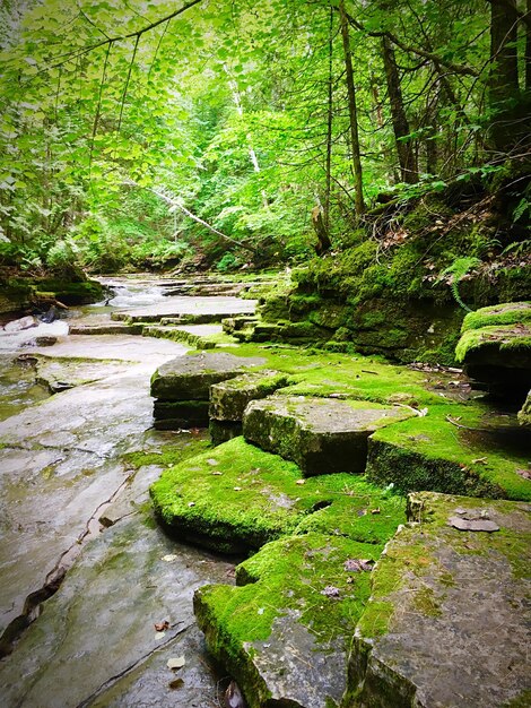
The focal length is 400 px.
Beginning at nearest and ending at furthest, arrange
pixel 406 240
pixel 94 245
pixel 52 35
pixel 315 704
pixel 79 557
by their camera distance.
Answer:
pixel 315 704 < pixel 79 557 < pixel 52 35 < pixel 406 240 < pixel 94 245

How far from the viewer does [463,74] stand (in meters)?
4.72

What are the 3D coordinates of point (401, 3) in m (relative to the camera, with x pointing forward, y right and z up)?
(4.45, 1.52, 3.91)

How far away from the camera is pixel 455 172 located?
15.3 ft

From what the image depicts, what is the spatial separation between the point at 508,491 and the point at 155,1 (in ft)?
17.1

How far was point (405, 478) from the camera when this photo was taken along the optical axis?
2.06 metres

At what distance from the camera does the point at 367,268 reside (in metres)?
4.67

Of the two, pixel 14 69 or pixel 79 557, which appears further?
pixel 14 69

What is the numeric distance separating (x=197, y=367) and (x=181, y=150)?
3277mm

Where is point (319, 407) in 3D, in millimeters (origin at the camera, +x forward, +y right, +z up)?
(2789, 377, -377)

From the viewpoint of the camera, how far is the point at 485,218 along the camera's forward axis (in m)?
4.07

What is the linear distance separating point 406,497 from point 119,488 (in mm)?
2099

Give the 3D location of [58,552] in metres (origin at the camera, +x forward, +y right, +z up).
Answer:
(2.29, -1.20, -1.14)

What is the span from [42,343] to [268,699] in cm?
932

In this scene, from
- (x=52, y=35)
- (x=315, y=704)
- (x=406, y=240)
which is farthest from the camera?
(x=406, y=240)

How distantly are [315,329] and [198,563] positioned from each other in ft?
11.5

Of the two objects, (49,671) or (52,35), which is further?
(52,35)

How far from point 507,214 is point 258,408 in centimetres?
323

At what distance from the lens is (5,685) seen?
1.51m

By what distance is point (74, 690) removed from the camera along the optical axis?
147 centimetres

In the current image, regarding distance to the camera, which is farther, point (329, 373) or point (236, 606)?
point (329, 373)

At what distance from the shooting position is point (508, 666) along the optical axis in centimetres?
89

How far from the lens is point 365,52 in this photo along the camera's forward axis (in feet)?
20.9
